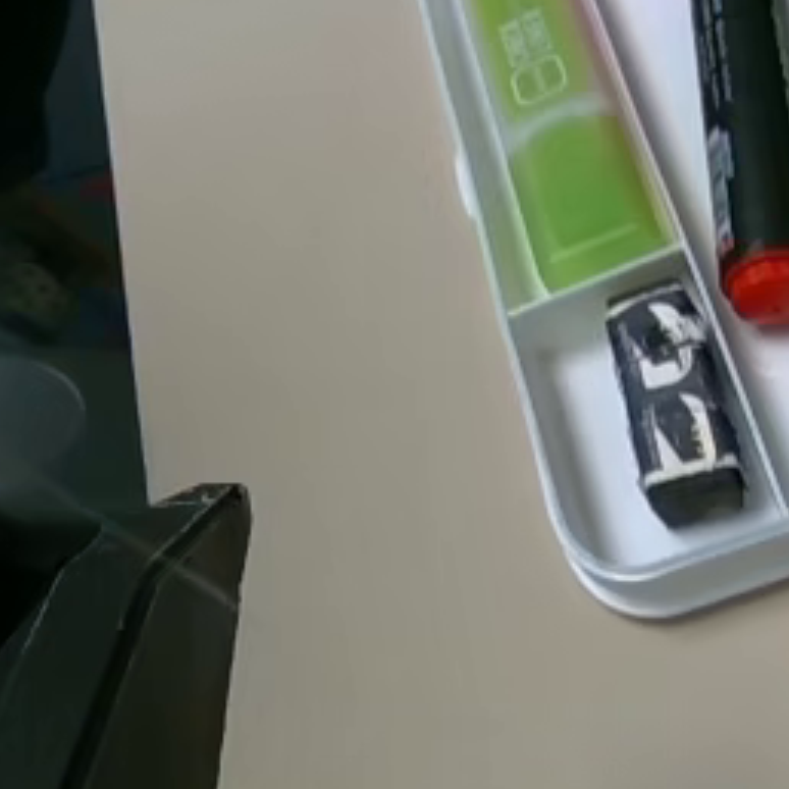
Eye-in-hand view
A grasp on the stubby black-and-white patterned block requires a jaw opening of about 2 centimetres.
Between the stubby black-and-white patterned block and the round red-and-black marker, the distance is 7 centimetres.
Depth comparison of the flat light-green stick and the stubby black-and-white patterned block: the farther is the flat light-green stick.
